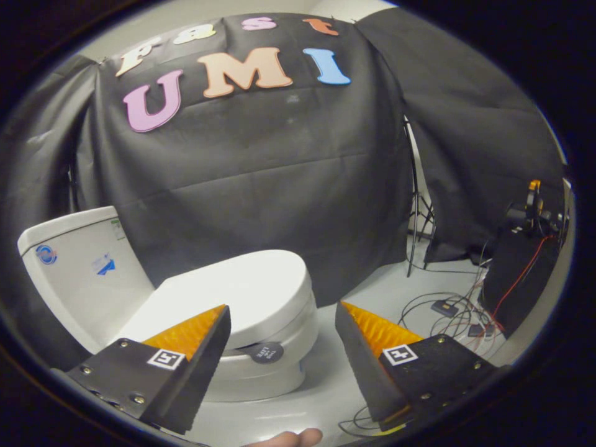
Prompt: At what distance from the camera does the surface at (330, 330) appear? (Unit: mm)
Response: Approx. 720 mm

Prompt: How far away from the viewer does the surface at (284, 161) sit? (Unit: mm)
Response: Approx. 721 mm

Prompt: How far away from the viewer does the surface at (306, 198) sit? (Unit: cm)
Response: Approx. 75.0 cm

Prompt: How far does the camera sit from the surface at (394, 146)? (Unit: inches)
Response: Approx. 31.8 in

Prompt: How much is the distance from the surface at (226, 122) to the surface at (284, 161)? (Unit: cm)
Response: Approx. 28.7 cm

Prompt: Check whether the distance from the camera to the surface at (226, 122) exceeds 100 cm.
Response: No

